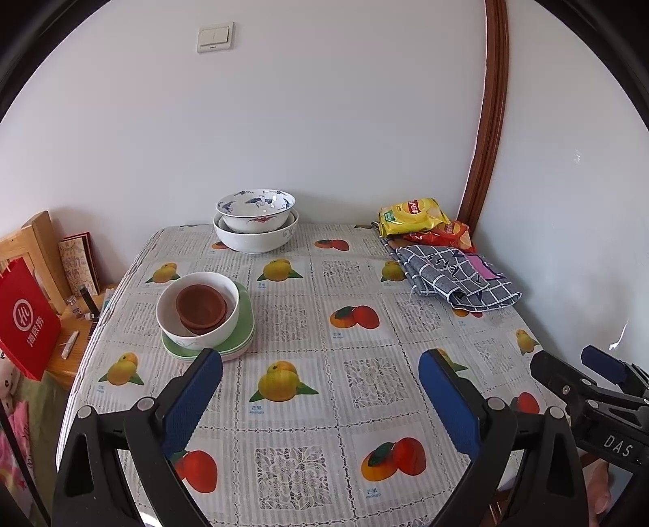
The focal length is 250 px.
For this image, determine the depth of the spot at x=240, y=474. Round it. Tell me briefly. The distance from the camera to the spot at x=240, y=474 is 20 centimeters.
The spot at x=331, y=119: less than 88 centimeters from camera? yes
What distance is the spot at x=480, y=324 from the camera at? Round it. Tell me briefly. The depth of the spot at x=480, y=324 is 42 centimeters.
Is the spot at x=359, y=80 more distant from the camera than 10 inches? yes
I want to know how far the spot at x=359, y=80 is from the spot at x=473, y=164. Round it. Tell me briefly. The spot at x=359, y=80 and the spot at x=473, y=164 are 45 centimeters apart.
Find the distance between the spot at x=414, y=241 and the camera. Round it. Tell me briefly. From the viewpoint of this photo, the spot at x=414, y=241 is 63 centimeters away.
